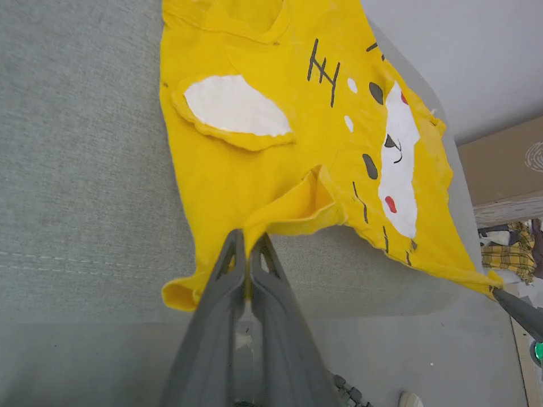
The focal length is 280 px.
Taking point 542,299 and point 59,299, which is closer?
point 59,299

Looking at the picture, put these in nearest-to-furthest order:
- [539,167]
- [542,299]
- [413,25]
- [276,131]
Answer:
1. [276,131]
2. [413,25]
3. [539,167]
4. [542,299]

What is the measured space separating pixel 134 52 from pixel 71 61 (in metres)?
0.036

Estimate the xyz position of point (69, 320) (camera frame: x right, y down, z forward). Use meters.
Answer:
(-0.111, 0.064, 0.147)

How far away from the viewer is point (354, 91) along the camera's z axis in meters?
0.317

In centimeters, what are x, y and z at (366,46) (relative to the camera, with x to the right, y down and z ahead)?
(11.7, -19.4, 34.0)

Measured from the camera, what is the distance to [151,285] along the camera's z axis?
17.3 cm

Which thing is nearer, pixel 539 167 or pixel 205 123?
pixel 205 123

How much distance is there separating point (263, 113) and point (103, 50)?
0.363ft

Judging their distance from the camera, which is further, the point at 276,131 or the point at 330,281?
the point at 330,281

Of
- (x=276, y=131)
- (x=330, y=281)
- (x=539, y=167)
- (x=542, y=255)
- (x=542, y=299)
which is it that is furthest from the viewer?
(x=542, y=299)

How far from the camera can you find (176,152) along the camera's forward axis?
0.168 m

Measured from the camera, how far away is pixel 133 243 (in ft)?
0.541

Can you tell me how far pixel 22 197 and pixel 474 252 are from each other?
2.079ft

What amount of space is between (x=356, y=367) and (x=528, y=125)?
97.2 centimetres

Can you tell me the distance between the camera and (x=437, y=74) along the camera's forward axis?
823 mm

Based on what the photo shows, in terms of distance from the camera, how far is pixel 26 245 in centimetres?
13.1

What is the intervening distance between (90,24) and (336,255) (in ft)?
0.870

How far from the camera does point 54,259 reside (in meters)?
0.139

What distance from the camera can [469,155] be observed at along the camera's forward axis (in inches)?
41.88

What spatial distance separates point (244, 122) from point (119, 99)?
8.1 centimetres

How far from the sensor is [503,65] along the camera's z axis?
790 mm

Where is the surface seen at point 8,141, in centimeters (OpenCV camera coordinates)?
(-12.9, -3.0, 12.6)
